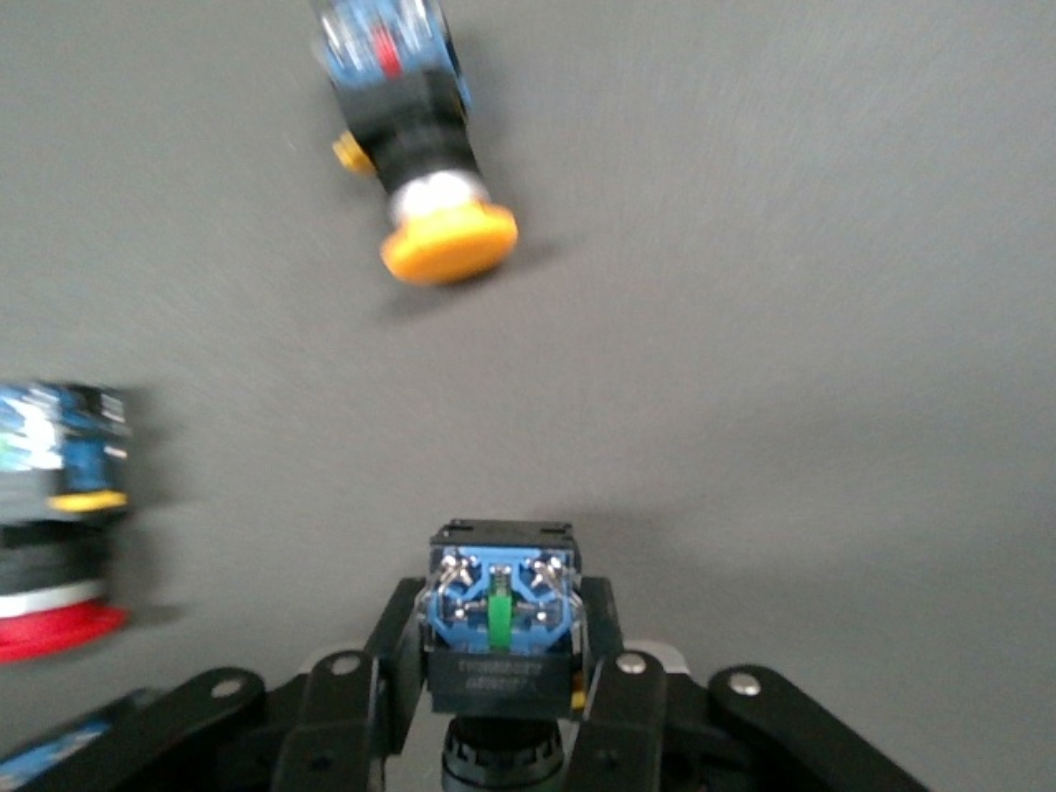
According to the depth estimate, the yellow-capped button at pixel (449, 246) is seventeen centimetres from the camera.
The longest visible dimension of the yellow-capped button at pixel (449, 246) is four centimetres.
